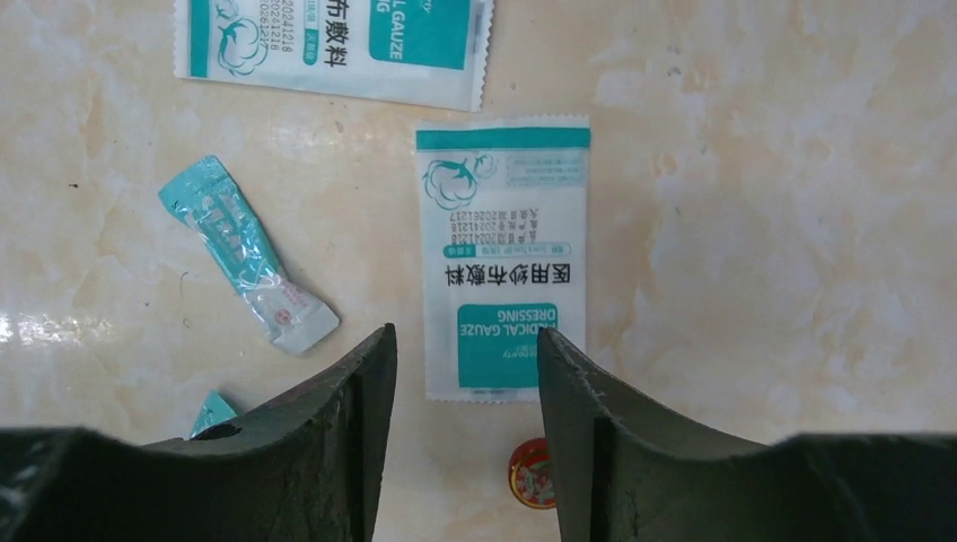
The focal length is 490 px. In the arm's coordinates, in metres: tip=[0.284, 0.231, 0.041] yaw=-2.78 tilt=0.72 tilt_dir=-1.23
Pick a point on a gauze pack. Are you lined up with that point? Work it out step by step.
Gauze pack: at (502, 261)
Going straight down, the gripper lands at: (465, 320)
Error right in the image ≈ 0.014 m
Error up in the image ≈ 0.022 m
Image right, in the arm's axes = (cos(yaw), sin(yaw)) = (cos(-2.78), sin(-2.78)) = (-0.935, -0.354)
Image up, in the arm's axes = (-sin(yaw), cos(yaw)) = (0.354, -0.935)
Move = error right × image right + error up × image up = 0.014 × (-0.935, -0.354) + 0.022 × (0.354, -0.935) = (-0.005, -0.026) m
Target = tip + move = (0.284, 0.231) + (-0.005, -0.026) = (0.279, 0.205) m
Length of the move = √((-0.005)² + (-0.026)²) = 0.026 m
Lined up (within 0.02 m)? 0.026 ≥ 0.02, so no
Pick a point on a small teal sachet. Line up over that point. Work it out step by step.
Small teal sachet: at (243, 255)
Going straight down, the gripper lands at: (465, 320)
Error right in the image ≈ -0.077 m
Error up in the image ≈ 0.023 m
Image right, in the arm's axes = (cos(yaw), sin(yaw)) = (cos(-2.78), sin(-2.78)) = (-0.935, -0.354)
Image up, in the arm's axes = (-sin(yaw), cos(yaw)) = (0.354, -0.935)
Move = error right × image right + error up × image up = -0.077 × (-0.935, -0.354) + 0.023 × (0.354, -0.935) = (0.080, 0.006) m
Target = tip + move = (0.284, 0.231) + (0.080, 0.006) = (0.364, 0.237) m
Length of the move = √(0.080² + 0.006²) = 0.080 m
Lined up before the move (within 0.02 m)? 0.080 ≥ 0.02, so no
